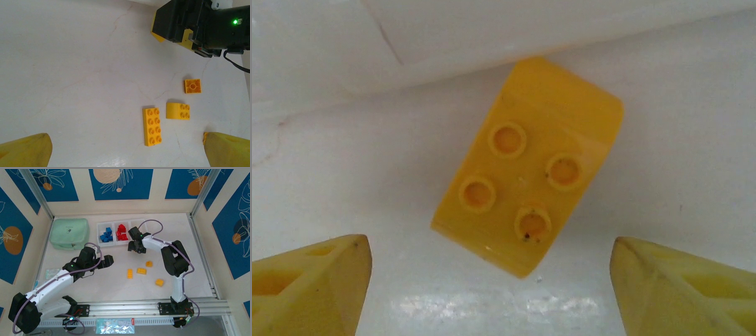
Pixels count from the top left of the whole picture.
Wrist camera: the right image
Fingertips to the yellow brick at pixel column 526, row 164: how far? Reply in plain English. Distance from the fingertips to the yellow brick at pixel column 526, row 164: 2.9 centimetres.
